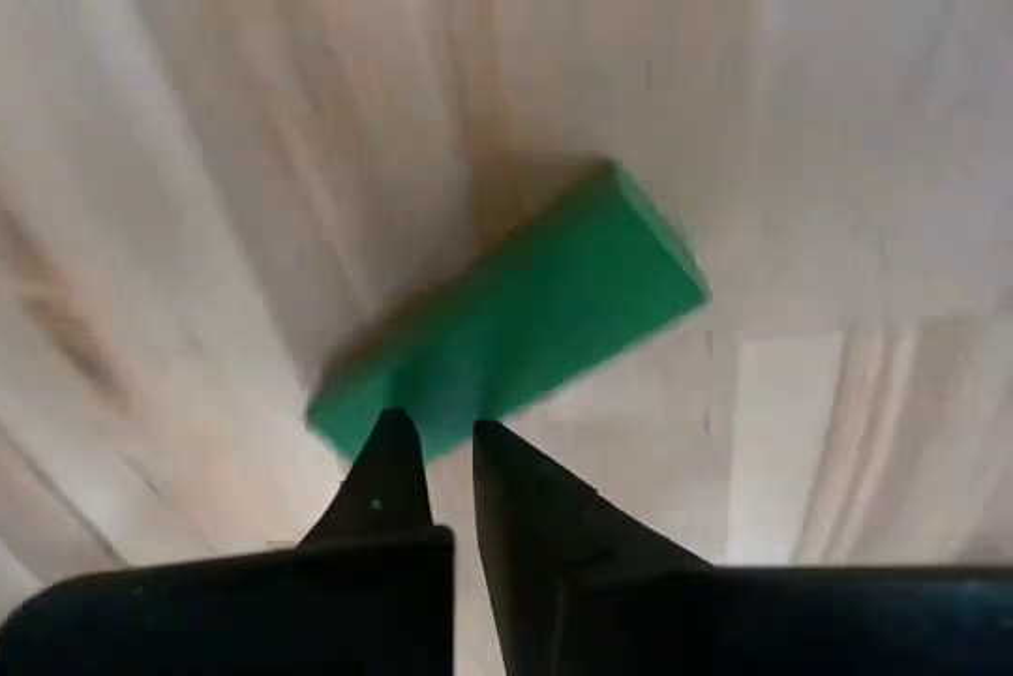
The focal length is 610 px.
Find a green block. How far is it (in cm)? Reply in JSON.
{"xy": [589, 280], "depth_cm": 10.0}
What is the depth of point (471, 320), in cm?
10.8
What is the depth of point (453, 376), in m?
0.115
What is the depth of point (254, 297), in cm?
12.5
